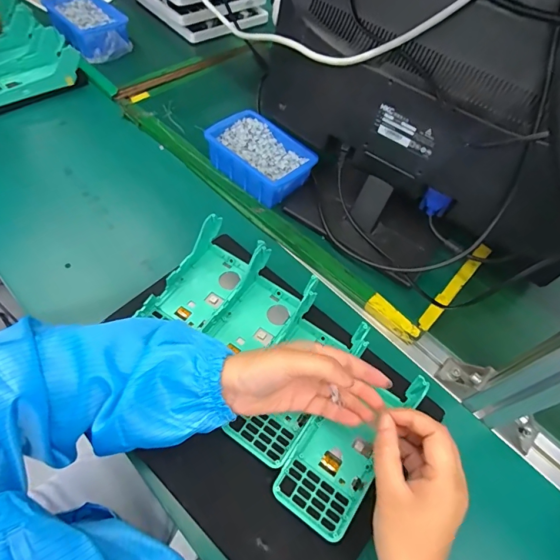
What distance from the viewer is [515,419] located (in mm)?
393

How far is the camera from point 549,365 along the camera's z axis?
32.6 cm

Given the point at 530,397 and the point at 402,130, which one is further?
the point at 402,130

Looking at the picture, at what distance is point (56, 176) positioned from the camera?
66.6cm

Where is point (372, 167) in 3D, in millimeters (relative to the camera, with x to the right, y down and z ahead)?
(118, -144, 491)

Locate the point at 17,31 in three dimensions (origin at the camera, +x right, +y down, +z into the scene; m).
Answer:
(-0.476, -0.450, 0.692)

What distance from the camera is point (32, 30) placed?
68.2 cm

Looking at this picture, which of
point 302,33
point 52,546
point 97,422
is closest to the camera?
point 52,546

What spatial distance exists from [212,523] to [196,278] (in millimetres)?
261

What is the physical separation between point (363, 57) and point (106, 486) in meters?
0.661

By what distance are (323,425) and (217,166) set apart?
392mm

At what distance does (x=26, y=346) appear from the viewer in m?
0.336

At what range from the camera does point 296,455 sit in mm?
372

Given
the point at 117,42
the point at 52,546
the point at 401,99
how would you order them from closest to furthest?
the point at 52,546, the point at 401,99, the point at 117,42

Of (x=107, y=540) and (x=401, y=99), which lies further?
(x=401, y=99)

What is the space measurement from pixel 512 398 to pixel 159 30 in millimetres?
921

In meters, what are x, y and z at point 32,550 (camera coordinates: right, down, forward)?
(-0.156, 0.171, 0.241)

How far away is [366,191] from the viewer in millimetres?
510

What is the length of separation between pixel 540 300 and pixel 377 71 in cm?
37.2

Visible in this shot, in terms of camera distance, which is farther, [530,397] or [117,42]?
[117,42]

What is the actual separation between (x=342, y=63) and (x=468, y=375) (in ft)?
1.259

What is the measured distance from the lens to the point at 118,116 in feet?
2.160

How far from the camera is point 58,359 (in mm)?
340
